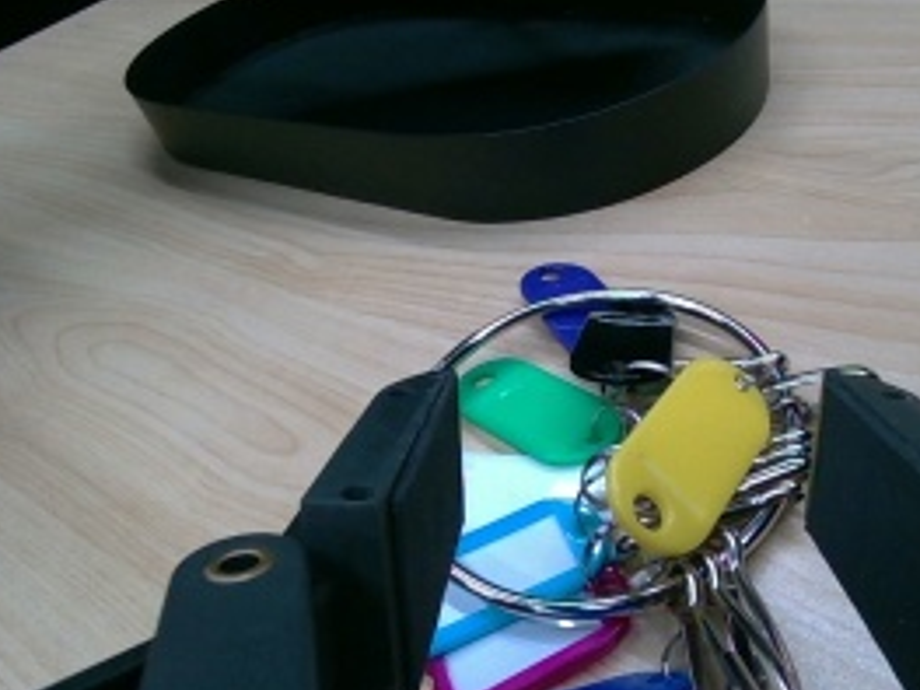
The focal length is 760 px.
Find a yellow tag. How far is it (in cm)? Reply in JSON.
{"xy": [687, 453], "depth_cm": 13.5}
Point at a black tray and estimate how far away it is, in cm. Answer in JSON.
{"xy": [487, 99], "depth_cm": 30.8}
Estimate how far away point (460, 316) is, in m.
0.212
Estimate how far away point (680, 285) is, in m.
0.202
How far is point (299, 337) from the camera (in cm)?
22.1
